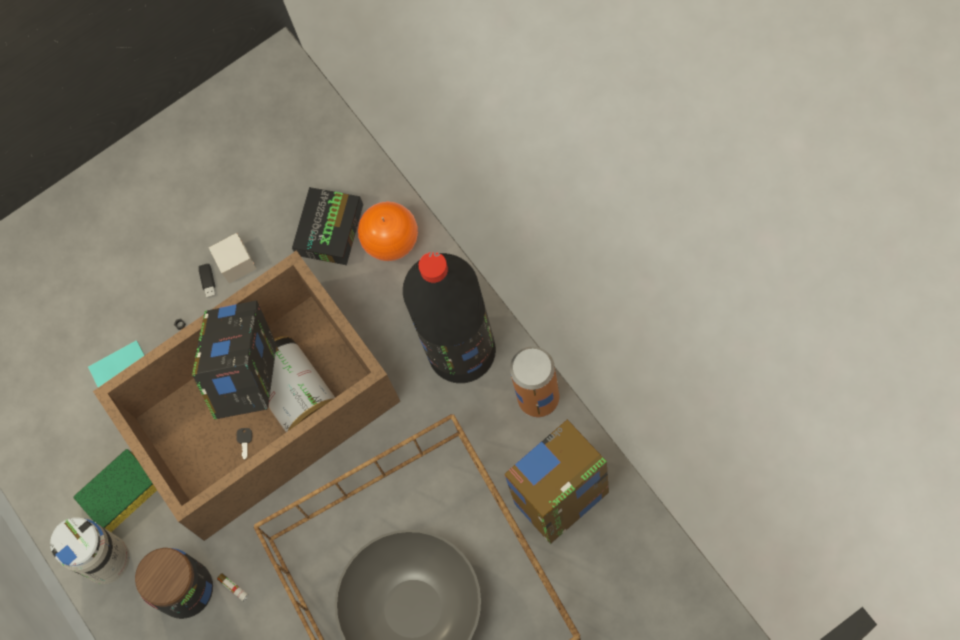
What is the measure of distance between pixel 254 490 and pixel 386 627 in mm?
232

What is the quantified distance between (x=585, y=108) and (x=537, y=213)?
8.54 inches

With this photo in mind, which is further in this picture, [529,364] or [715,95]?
[715,95]

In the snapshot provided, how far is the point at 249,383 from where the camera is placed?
1.86 meters

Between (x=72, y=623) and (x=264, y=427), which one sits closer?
(x=264, y=427)

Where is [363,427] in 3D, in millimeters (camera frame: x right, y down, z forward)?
(-147, 136, 2012)

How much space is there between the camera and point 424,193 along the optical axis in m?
2.81

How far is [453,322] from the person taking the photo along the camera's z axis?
70.89 inches

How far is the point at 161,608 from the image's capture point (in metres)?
1.88

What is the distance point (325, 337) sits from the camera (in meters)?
2.05

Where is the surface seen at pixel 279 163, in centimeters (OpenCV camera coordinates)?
(-27.0, -21.0, 214.3)

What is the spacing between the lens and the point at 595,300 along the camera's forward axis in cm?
271.8

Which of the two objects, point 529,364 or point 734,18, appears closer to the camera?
point 529,364

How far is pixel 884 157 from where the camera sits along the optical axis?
275.3cm

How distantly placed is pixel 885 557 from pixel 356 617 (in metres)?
1.00

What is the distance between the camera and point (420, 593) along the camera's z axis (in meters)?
1.94

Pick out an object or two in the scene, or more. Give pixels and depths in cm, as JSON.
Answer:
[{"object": "key", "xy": [244, 439], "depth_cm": 201.7}, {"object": "can", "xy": [535, 381], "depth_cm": 187.3}]

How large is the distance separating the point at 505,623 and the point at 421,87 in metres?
1.25
